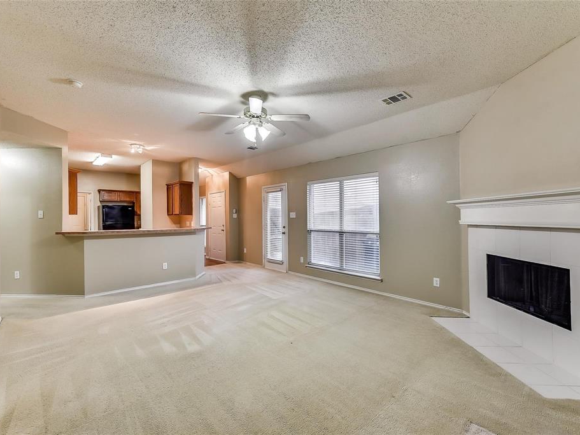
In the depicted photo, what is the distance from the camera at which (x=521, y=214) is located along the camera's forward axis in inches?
102

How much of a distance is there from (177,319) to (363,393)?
2.30m

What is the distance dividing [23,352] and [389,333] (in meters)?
3.65

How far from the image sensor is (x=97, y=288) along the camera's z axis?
401cm

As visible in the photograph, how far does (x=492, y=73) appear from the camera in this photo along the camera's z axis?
2.57 meters

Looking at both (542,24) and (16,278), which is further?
(16,278)

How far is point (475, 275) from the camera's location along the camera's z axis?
128 inches

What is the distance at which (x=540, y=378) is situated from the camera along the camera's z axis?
2121 millimetres

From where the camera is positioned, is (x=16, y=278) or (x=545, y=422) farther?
(x=16, y=278)

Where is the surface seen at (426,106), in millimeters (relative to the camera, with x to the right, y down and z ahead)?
(1690, -1388, 3271)

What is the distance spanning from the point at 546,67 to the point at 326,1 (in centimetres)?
209

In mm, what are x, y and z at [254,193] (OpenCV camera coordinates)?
(-972, -636, 6777)

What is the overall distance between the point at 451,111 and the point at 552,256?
1907 mm

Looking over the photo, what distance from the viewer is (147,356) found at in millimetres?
2266

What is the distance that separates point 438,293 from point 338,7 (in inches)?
146

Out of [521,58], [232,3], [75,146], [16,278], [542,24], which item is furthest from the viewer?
[75,146]

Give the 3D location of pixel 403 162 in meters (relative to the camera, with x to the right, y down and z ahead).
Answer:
(1.77, -0.87, 4.08)

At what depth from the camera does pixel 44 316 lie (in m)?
3.09

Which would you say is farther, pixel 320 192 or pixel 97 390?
pixel 320 192

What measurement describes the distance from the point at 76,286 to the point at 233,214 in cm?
397

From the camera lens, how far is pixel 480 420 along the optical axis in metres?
1.68

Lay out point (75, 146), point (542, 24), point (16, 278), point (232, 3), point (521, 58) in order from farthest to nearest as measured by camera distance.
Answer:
point (75, 146) → point (16, 278) → point (521, 58) → point (542, 24) → point (232, 3)

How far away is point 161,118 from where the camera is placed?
3422 millimetres
